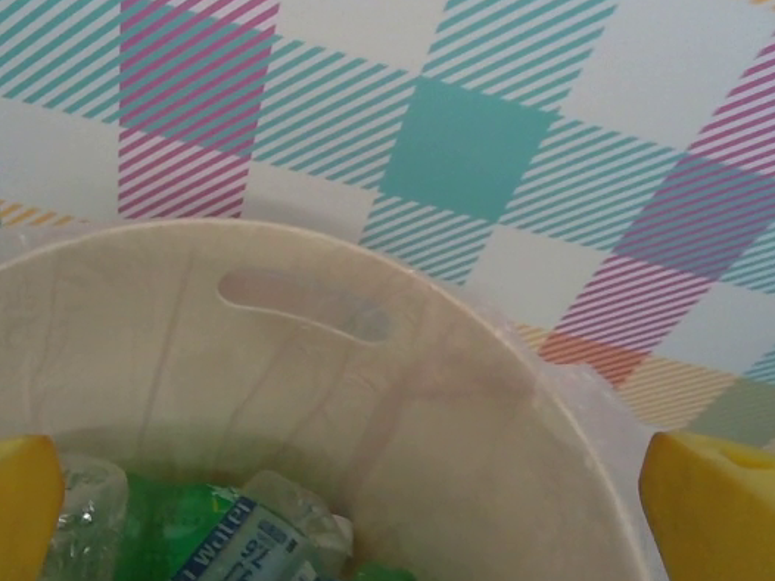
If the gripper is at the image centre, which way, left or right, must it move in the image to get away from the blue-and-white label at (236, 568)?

right

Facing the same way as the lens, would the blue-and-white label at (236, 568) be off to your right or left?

left

